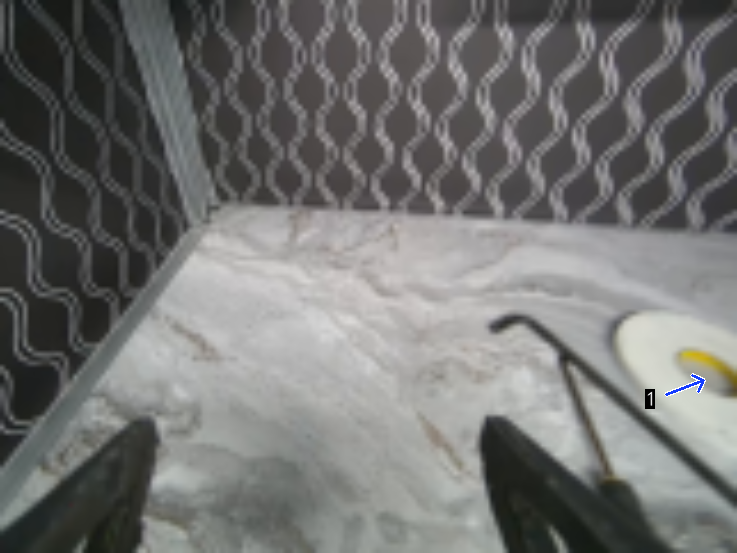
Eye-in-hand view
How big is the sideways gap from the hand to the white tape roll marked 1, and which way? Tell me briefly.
About 30.6cm to the right.

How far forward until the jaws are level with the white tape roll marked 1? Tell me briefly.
About 13.1cm, forward only.

